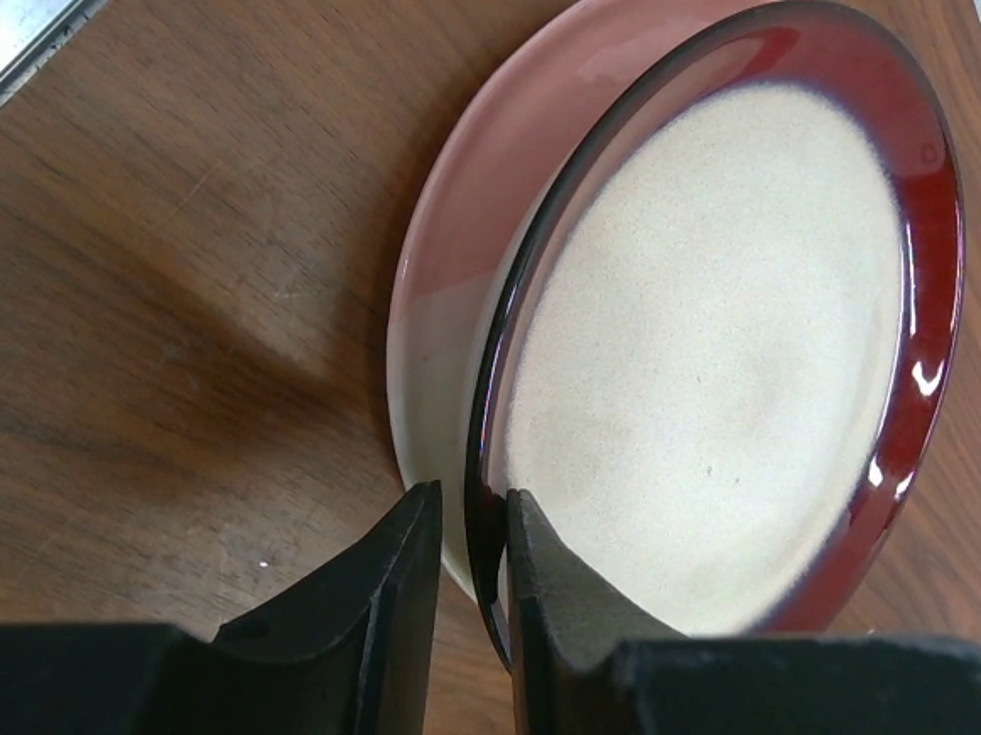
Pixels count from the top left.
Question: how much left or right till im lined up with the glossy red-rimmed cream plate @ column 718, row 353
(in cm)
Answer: right 7.6 cm

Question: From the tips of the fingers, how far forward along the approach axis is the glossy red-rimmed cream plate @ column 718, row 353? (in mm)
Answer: 69 mm

